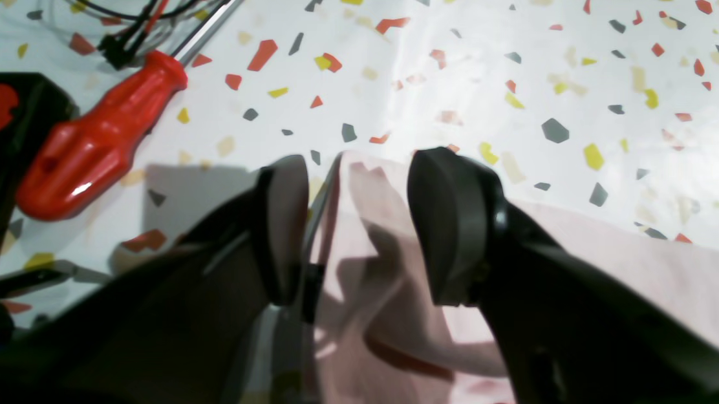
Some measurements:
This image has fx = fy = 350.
[request] What's the range from the camera to the spot at (344, 43) (cm)? Number only.
[reply] 18.7
[request] Estimate how far the spot at (654, 276) lies from the spot at (26, 182) in the physical scene. (in cm) Number only.
[reply] 27.6
[request] Give me the range from the camera to the spot at (164, 151). (in cm) Number only.
[reply] 16.5
[request] Tell me how far into the scene the spot at (310, 55) sits, measured from the camera. (in cm) Number only.
[reply] 18.4
[request] How far apart, point to point, are the spot at (310, 55) and the spot at (139, 140) (cm)? Number only.
[reply] 9.1
[request] Does the gap between the lens and the spot at (26, 182) exceed 8.1 centimetres? True or false?
[reply] true
[request] between the spot at (390, 397) and the spot at (654, 276) which is further from camera
[reply] spot at (654, 276)
